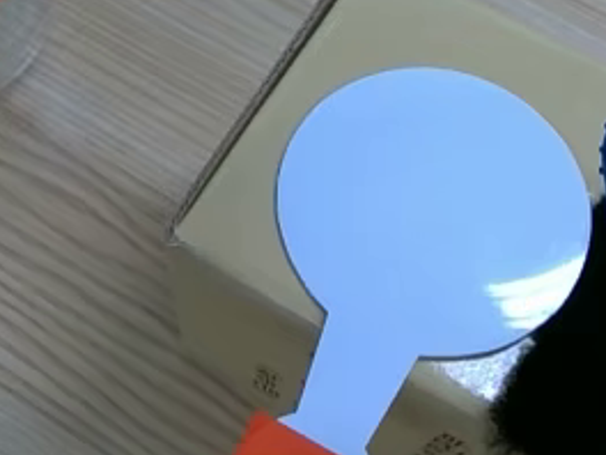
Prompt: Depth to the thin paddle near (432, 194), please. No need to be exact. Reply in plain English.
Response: Relative to the camera, the thin paddle near (432, 194) sits at a depth of 20cm.

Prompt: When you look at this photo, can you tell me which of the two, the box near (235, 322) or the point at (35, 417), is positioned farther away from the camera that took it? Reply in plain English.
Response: As for the box near (235, 322) and the point at (35, 417), the farther away is the point at (35, 417).

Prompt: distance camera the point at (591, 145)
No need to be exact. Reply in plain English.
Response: The distance between the lens and the point at (591, 145) is 21cm.

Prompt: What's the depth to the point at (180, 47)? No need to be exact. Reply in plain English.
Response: The point at (180, 47) appears at a camera distance of 33cm.

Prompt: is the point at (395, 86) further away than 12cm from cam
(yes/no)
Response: Yes

